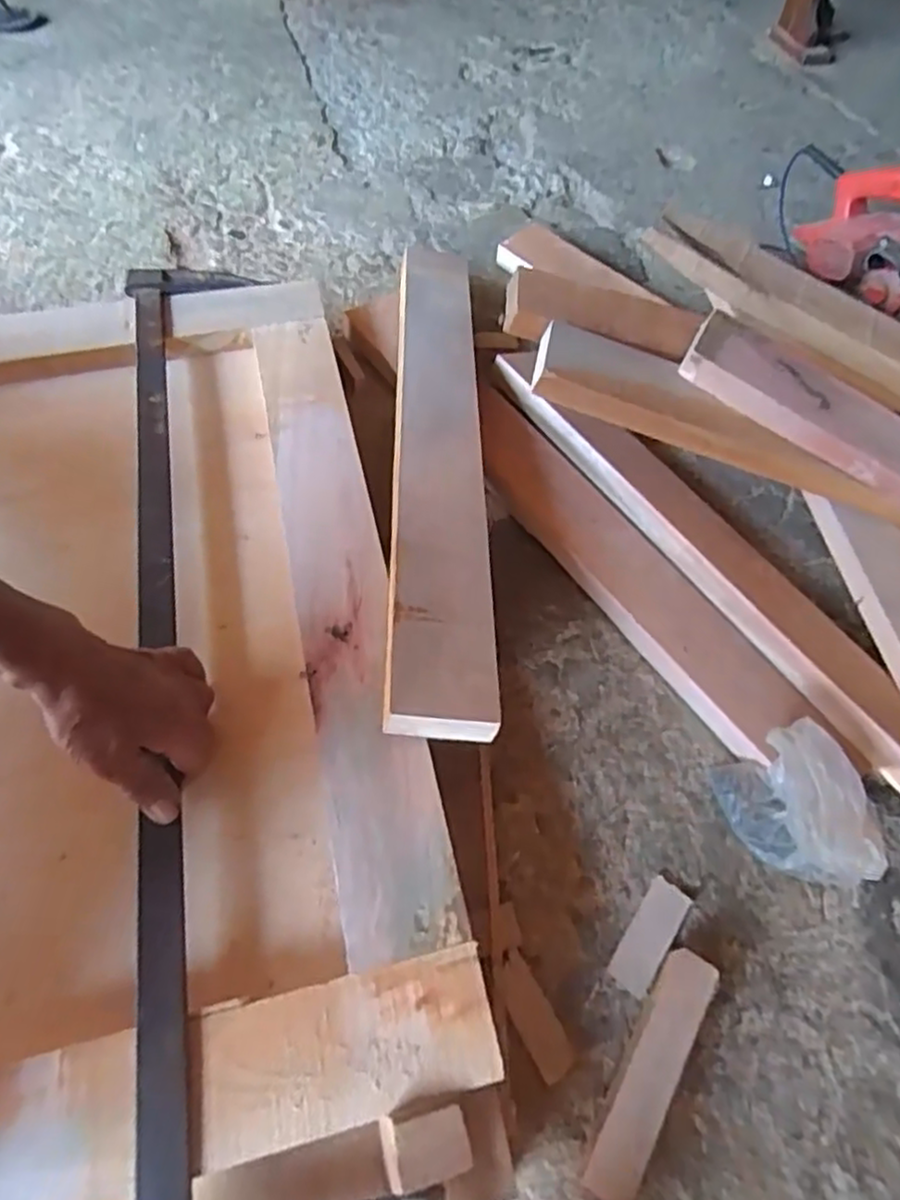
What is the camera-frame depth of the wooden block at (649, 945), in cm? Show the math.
Opposite edges: (676, 885), (622, 990)
Physical size across the line of sight ≈ 8.6 cm
Apparent size = √((676 - 622)² + (990 - 885)²) = 118 px
Focal length ≈ 710 px
Distance from the camera = focal length × physical size / apparent size = 710 × 8.6 / 118 = 51.7 cm
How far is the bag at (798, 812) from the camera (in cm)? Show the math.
Opposite edges: (776, 729), (872, 882)
Physical size across the line of sight ≈ 13.7 cm
Apparent size = √((872 - 776)² + (882 - 729)²) = 181 px
Distance from the camera = focal length × physical size / apparent size = 710 × 13.7 / 181 = 53.7 cm
